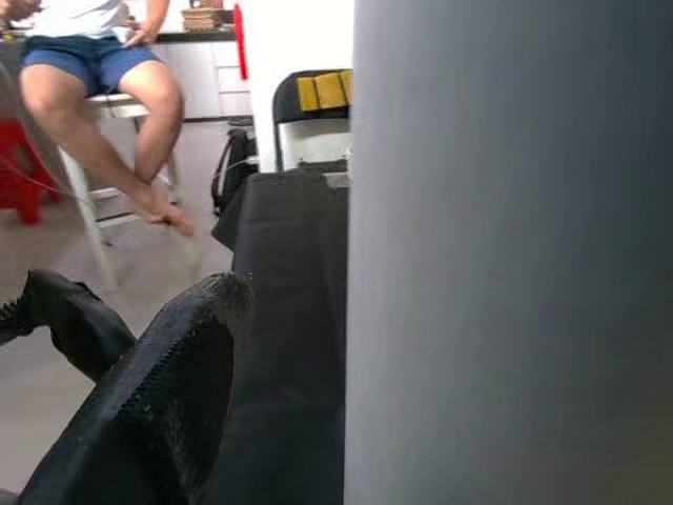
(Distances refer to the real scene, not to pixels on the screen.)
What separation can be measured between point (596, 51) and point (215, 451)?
8.3 centimetres

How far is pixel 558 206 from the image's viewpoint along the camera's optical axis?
0.048 m

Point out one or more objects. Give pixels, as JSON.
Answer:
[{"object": "stool", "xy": [128, 108]}]

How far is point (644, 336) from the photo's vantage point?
0.049m

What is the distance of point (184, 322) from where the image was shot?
0.241 feet

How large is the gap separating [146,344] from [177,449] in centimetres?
1.8

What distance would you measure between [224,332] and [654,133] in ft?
0.236

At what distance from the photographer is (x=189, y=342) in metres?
0.069

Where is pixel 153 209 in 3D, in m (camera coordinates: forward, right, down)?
(1.336, -0.590, -0.132)

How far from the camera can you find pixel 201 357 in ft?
0.233

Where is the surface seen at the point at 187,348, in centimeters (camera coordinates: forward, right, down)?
(6.8, -2.5, 1.6)

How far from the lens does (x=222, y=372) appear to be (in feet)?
0.256

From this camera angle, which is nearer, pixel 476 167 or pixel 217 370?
pixel 476 167

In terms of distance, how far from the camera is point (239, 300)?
0.307ft

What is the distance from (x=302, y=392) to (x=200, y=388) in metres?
0.178

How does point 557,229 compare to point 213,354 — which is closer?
point 557,229

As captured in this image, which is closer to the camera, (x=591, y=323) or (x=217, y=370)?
(x=591, y=323)

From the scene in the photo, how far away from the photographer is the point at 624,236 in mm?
47
